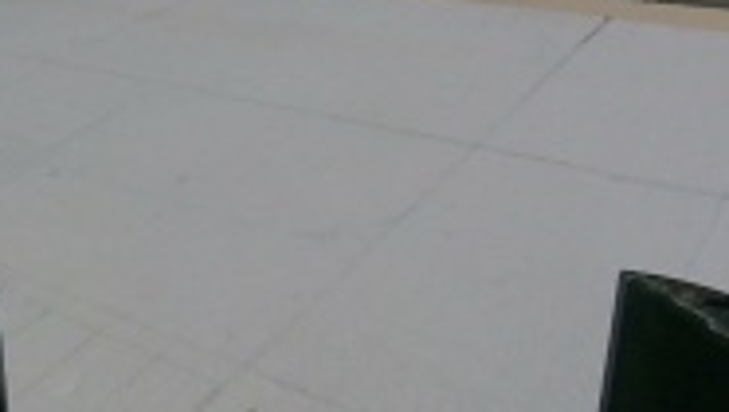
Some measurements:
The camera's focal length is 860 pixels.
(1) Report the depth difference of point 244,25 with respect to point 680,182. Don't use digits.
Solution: five inches
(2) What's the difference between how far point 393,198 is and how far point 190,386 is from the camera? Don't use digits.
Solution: three inches
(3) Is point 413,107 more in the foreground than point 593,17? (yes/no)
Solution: yes
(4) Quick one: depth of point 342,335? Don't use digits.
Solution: eight inches
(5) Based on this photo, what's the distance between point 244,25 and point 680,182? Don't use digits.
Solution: eight inches
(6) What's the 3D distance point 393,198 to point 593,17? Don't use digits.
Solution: seven inches
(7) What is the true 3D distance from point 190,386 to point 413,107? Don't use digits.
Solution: six inches
